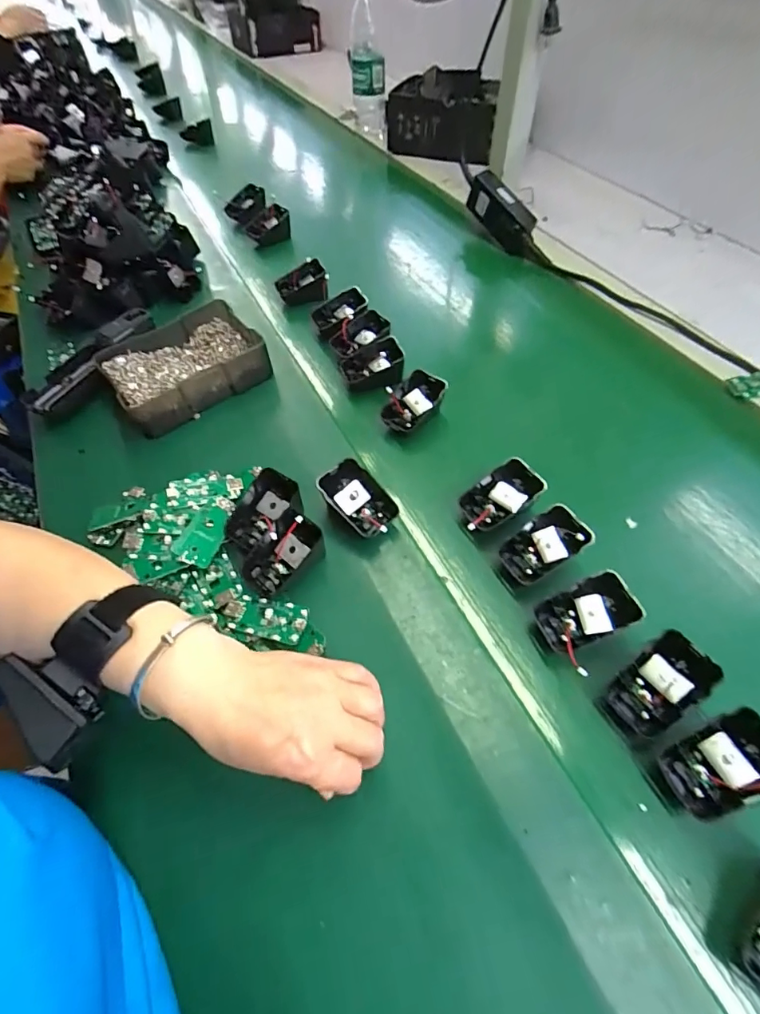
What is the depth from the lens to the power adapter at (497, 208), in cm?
70.4
